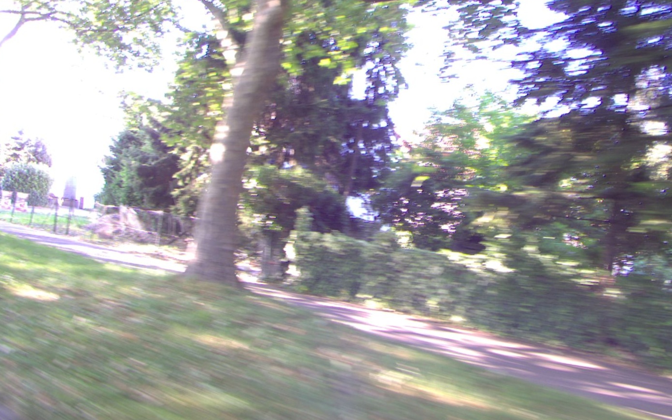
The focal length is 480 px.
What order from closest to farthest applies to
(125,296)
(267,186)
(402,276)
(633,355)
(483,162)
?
(125,296) → (633,355) → (402,276) → (267,186) → (483,162)

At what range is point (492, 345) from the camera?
29.2ft

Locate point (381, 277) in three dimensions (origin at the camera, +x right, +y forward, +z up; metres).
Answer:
(1.16, 11.89, -1.65)

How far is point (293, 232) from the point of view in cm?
1428

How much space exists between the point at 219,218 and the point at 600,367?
7.06 metres

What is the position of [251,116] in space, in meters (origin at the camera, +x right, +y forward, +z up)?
(-1.35, 8.05, 1.45)

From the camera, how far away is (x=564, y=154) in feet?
30.0

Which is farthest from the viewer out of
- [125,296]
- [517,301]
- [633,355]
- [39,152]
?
[39,152]

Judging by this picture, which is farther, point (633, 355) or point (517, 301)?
point (517, 301)

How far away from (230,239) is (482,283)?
5.72m

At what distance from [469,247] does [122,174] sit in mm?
22853

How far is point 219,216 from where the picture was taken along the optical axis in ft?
26.0

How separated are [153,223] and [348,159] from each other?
11991 mm

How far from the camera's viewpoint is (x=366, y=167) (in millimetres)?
22551

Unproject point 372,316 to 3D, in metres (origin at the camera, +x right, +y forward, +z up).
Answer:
(0.82, 10.46, -2.29)

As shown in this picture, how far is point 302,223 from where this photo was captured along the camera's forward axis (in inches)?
530

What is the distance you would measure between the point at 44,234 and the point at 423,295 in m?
17.7

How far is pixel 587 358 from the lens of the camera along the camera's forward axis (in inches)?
338

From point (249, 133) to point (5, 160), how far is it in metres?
54.8

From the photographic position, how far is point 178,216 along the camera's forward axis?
22666mm

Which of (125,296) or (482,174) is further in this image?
(482,174)

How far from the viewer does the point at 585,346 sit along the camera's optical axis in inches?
355

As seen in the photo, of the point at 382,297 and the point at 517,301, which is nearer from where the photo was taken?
the point at 517,301
